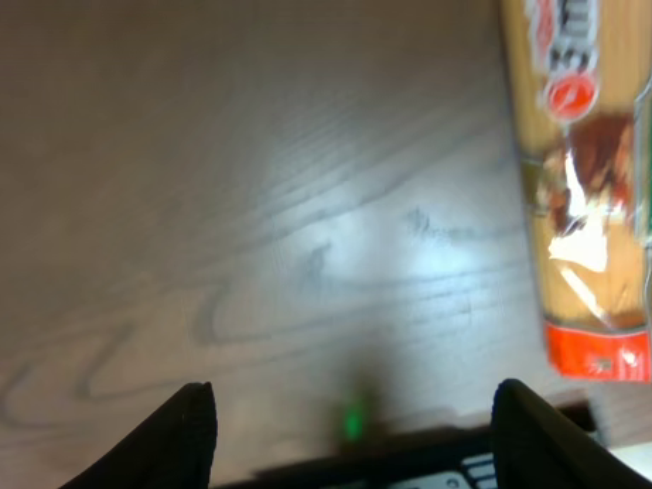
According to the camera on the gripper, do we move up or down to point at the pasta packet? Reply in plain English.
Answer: For the jaws to point directly at the pasta packet, the camera frame direction is up.
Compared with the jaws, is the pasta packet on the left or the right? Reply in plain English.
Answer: With respect to the fingers, the pasta packet is located on the right.
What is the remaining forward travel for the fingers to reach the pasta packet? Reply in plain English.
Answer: Ignoring sideways offset, the pasta packet is ahead of the fingertips along the tool axis by 0.112 m.
